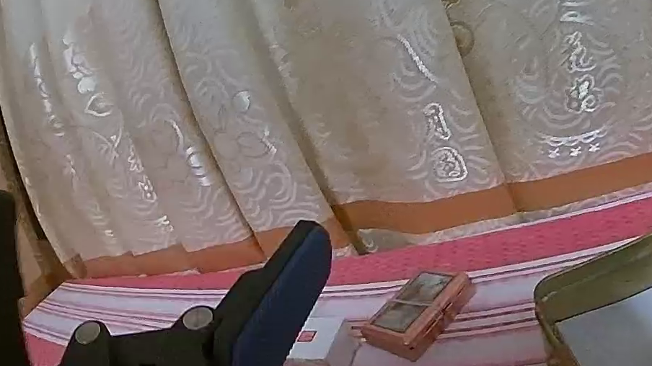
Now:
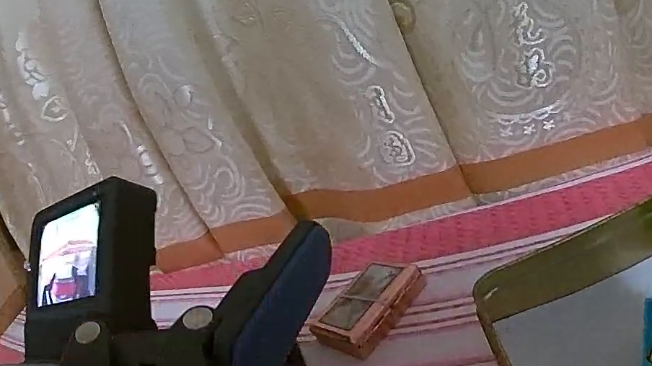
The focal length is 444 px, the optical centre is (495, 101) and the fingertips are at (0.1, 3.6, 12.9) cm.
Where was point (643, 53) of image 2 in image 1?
out of view
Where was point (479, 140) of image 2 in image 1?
[528, 159]
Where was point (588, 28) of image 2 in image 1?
[634, 57]
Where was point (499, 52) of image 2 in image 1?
[552, 76]
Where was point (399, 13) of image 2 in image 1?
[459, 35]
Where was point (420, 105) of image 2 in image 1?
[475, 123]
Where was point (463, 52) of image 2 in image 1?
[518, 75]
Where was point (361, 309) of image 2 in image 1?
[413, 313]
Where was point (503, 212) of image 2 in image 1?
[548, 228]
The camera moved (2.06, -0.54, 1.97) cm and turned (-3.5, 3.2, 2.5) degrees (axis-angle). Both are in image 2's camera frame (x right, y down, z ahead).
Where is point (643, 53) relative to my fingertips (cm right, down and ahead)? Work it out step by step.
Same point in image 1: out of view, so can't triangulate
Estimated depth ≈ 35.3 cm
Right of the camera ≈ 12.3 cm
Down from the camera ≈ -4.0 cm
From the fingertips = (right, down, depth) − fingertips = (12.3, -4.0, 35.3) − (0.1, 3.6, 12.9) = (12.2, -7.6, 22.4) cm
Between the fingers? no
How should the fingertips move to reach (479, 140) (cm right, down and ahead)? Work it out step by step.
Same point in image 1: (528, 159)
Lens distortion: small
With the camera's turn undone = (528, 159) rotated by (3.5, -3.2, -2.5) degrees = (505, 131)
Disparity in x = 505 − 479 = 26 px
Pixels from centre = 505 − 495 = 10 px
Depth = (focal length × move right − pixels from centre × move ahead) ÷ disparity = (444 × 2.06 − 10 × 1.97) ÷ 26 = (914.64 − 19.7) ÷ 26 = 894.94 ÷ 26 = 34.4 cm
Right of the camera = (x − centre x) × depth ÷ focal length = (479 − 495) × 34.4 ÷ 444 = -1.2 cm
Down from the camera = (y − centre y) × depth ÷ focal length = (140 − 101) × 34.4 ÷ 444 = 3.0 cm
From the fingertips = (right, down, depth) − fingertips = (-1.2, 3.0, 34.4) − (0.1, 3.6, 12.9) = (-1.3, -0.6, 21.5) cm
Between the fingers? no
